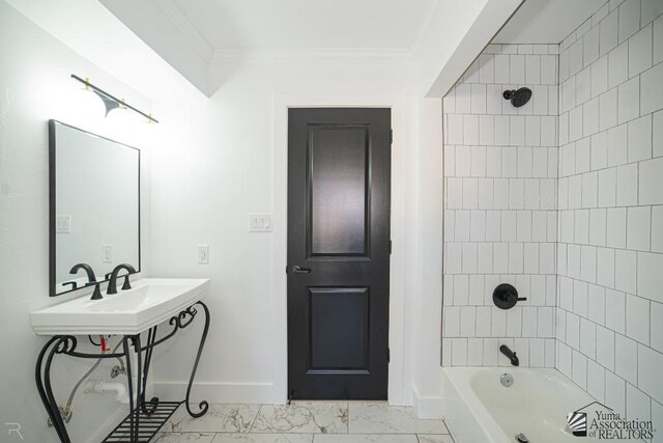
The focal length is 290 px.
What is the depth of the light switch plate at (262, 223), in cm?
192.0
